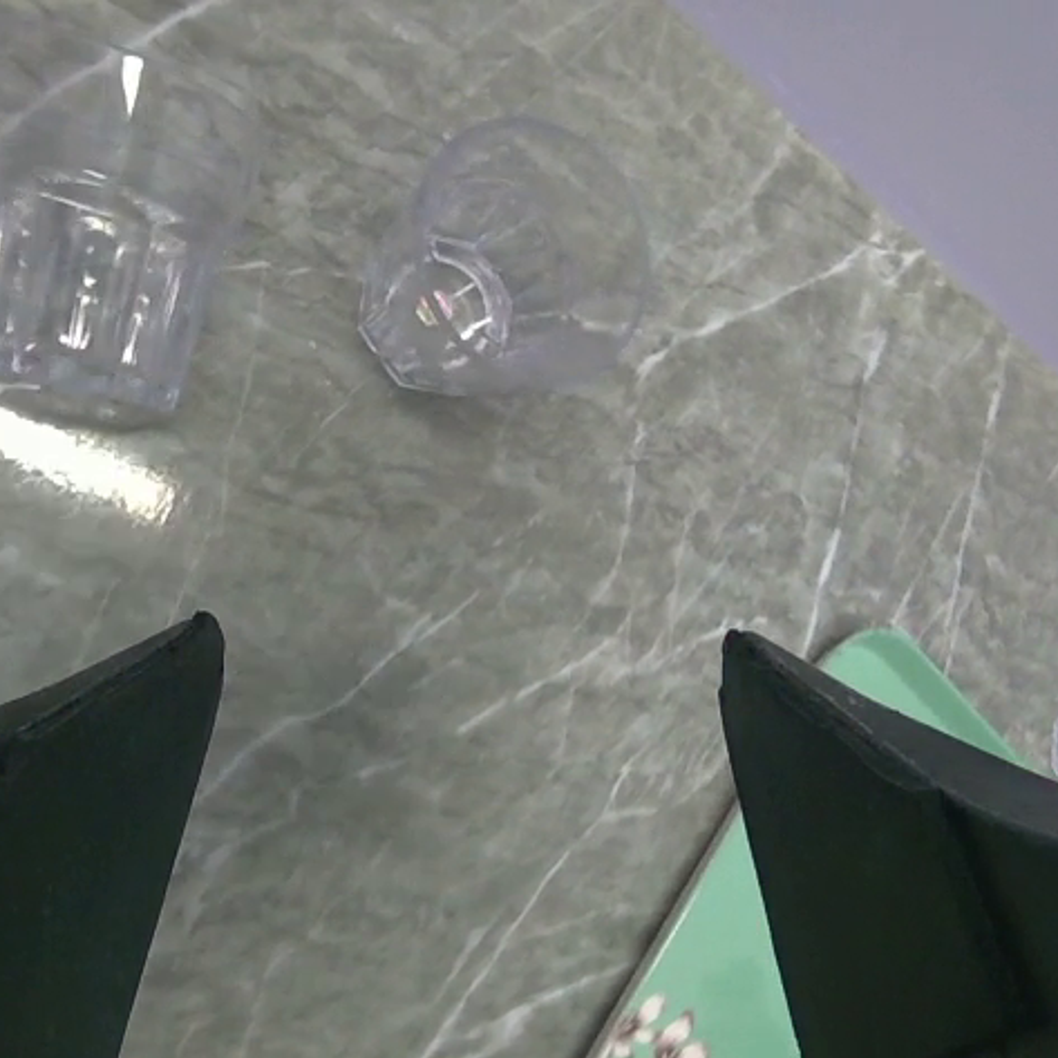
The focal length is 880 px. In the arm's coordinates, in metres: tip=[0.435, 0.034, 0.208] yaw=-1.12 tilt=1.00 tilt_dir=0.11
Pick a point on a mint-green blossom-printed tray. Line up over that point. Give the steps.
Mint-green blossom-printed tray: at (701, 1007)
Spot straight below the gripper: (247, 605)
Error right in the image ≈ 0.213 m
Error up in the image ≈ -0.191 m
Image right, in the arm's axes = (cos(yaw), sin(yaw)) = (cos(-1.12), sin(-1.12)) = (0.436, -0.900)
Image up, in the arm's axes = (-sin(yaw), cos(yaw)) = (0.900, 0.436)
Move = error right × image right + error up × image up = 0.213 × (0.436, -0.900) + (-0.191) × (0.900, 0.436) = (-0.079, -0.275) m
Target = tip + move = (0.435, 0.034) + (-0.079, -0.275) = (0.356, -0.241) m
Length of the move = √((-0.079)² + (-0.275)²) = 0.286 m
Already lined up (within 0.02 m)? 0.286 ≥ 0.02, so no
